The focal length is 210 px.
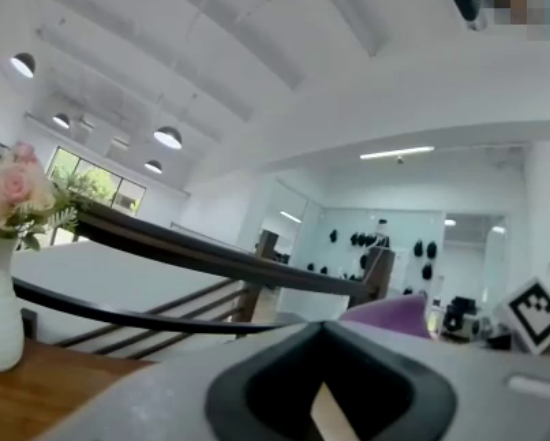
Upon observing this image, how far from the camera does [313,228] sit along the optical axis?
4393 millimetres

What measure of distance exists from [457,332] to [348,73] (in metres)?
6.490

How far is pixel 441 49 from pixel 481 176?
6.821 feet

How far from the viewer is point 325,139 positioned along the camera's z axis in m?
2.021

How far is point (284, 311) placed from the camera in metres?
3.722

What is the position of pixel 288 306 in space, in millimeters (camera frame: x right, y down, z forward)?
(227, 1651, 3781)

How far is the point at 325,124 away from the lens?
213.1 centimetres

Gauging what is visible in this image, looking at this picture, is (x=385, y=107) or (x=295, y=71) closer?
(x=385, y=107)

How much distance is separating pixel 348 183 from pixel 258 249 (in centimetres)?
264.5

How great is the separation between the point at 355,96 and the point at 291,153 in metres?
0.985

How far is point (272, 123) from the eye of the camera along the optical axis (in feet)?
10.790

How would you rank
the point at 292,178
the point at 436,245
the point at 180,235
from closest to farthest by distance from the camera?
the point at 180,235 → the point at 436,245 → the point at 292,178

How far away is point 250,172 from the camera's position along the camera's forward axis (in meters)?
3.501

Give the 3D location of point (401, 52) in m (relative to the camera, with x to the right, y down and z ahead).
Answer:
(1.313, -1.905, 1.635)

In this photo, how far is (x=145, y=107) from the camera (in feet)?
16.010

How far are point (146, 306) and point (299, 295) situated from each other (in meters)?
2.828

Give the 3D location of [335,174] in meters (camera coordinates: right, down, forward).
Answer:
(1.332, -1.061, 4.442)

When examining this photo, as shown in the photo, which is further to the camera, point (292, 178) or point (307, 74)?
point (292, 178)

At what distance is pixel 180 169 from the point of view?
6.947 metres

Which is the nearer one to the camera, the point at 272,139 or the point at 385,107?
the point at 385,107

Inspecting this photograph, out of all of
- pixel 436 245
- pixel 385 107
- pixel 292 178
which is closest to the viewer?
pixel 385 107

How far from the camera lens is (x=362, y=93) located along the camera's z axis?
1.863 meters

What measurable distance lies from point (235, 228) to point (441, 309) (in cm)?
594.2
